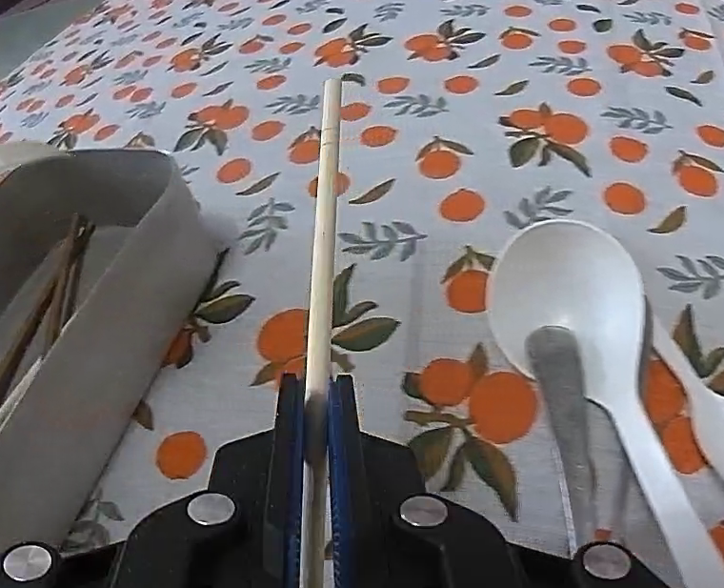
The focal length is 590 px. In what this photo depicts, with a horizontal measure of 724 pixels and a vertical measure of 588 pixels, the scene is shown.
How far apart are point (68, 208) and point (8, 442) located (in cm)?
17.4

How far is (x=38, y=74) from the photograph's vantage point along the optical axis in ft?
1.75

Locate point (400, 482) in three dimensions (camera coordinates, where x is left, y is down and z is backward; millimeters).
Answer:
(-7, 31, -92)

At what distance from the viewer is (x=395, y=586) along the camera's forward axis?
0.07 meters

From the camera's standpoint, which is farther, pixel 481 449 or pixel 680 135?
pixel 680 135

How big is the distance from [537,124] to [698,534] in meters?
0.22

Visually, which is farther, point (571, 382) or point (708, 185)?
point (708, 185)

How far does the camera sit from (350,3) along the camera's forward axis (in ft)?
1.50

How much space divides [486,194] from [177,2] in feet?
1.60

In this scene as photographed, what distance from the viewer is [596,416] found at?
18.5 centimetres

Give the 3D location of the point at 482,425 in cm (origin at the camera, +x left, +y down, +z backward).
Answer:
(-4.1, 4.5, -19.3)

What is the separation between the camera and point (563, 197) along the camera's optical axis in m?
0.26

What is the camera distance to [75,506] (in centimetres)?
19.2

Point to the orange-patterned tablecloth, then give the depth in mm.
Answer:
(700,142), 261 mm

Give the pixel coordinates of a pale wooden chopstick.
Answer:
[324,218]

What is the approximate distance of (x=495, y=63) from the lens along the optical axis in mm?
345

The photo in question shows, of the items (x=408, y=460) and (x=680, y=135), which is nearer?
(x=408, y=460)

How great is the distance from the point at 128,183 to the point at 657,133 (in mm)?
273

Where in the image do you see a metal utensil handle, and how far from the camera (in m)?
[567, 399], 0.192 m

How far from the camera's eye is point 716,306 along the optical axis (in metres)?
0.20

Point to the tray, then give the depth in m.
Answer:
[119,333], 0.209 m
